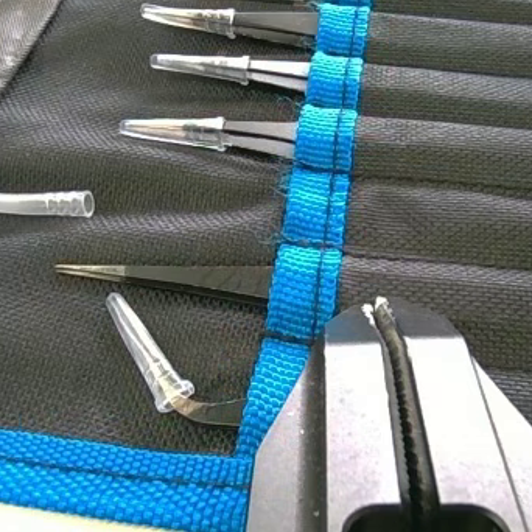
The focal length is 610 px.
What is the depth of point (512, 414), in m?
0.067
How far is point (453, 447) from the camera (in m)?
0.062
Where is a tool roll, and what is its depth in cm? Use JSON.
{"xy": [515, 165], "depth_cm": 13.1}
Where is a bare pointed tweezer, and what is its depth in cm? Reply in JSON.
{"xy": [288, 73], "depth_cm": 14.5}
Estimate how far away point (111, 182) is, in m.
0.130
